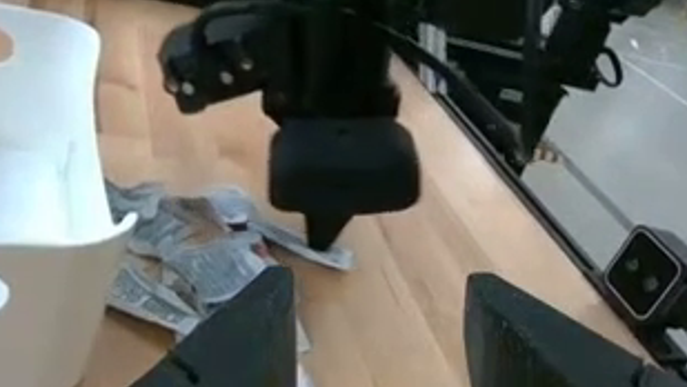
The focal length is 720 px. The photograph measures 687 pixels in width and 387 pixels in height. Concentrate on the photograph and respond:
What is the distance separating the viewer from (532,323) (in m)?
0.087

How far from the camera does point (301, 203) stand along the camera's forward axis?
310 millimetres

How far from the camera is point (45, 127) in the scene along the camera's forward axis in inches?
15.19

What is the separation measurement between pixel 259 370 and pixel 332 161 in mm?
245

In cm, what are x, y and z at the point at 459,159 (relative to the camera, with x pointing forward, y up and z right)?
(58.0, 2.8, 9.2)

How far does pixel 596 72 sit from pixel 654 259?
52.2 centimetres

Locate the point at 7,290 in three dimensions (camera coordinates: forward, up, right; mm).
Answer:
(220, -30, -104)

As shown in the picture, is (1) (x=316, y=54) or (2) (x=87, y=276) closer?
(2) (x=87, y=276)

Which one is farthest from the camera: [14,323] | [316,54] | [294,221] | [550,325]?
[294,221]

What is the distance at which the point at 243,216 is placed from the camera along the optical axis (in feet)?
1.331

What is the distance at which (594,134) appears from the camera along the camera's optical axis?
3363 mm

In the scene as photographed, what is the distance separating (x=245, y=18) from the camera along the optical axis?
1.133ft

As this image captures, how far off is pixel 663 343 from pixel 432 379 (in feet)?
0.536

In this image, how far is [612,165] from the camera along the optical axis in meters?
3.100

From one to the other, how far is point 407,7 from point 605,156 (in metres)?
3.073

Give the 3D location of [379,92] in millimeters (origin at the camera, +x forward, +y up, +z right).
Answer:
(353, 50, 17)

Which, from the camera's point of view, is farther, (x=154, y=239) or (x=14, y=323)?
(x=154, y=239)

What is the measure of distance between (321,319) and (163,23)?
14.95 inches

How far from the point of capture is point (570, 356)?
78mm

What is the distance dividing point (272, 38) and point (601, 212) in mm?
2536

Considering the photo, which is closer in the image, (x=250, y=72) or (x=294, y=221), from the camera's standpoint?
(x=250, y=72)

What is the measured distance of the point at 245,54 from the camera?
344 mm

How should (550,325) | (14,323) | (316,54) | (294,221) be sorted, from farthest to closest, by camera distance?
1. (294,221)
2. (316,54)
3. (14,323)
4. (550,325)
